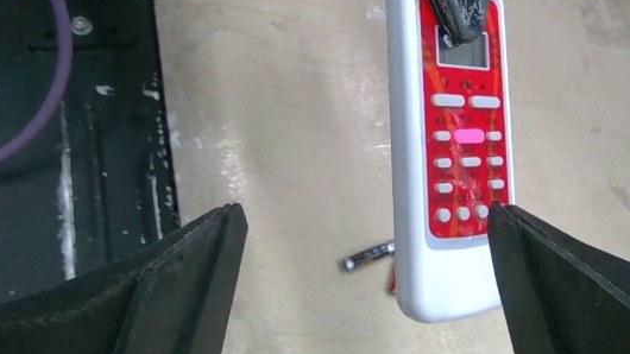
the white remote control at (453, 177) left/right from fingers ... right by 3.2 cm
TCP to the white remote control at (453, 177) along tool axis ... 3.1 cm
